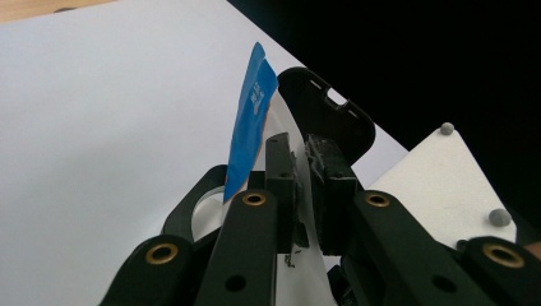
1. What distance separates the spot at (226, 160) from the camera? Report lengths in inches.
Somewhere near 11.8 inches.
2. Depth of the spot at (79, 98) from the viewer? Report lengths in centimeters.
It's roughly 26.5 centimeters from the lens.
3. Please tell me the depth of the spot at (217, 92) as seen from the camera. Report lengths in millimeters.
351 millimeters from the camera.
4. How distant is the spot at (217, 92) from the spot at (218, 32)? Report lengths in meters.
About 0.129 meters apart.
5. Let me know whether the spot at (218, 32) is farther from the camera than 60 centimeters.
nope
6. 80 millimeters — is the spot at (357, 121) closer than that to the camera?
nope
